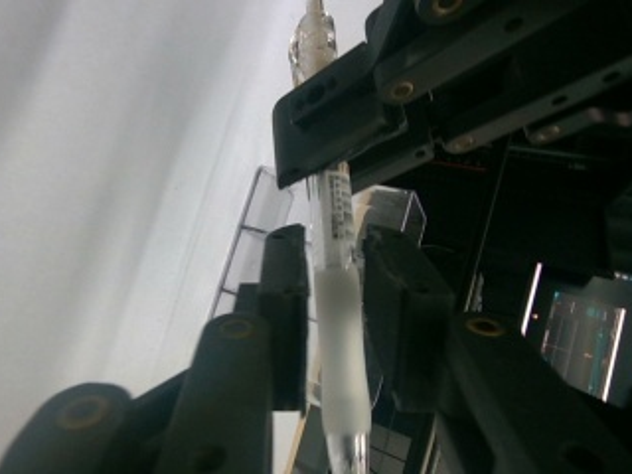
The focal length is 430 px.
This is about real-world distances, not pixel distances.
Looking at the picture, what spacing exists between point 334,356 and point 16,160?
126 millimetres

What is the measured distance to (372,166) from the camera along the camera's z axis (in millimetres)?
105

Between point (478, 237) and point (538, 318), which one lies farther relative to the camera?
point (538, 318)

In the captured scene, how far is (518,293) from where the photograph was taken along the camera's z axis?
1.352m

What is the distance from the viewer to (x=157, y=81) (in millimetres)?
187

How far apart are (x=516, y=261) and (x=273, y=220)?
1.252 meters

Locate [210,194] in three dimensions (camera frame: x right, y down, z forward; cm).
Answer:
(-5.9, -2.4, 23.8)

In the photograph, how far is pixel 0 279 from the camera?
0.469 ft

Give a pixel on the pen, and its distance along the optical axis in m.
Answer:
[332, 228], 0.094 m

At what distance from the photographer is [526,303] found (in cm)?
132.9

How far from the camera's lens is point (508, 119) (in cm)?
11.4

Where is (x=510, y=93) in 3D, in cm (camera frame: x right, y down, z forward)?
(5.0, -3.7, 11.2)

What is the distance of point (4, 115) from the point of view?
133 mm

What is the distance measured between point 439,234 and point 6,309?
1.736 metres

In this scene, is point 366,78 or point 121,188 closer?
point 366,78

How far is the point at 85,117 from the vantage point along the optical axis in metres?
0.159

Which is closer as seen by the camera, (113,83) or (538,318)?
(113,83)

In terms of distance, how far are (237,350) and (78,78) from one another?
140mm
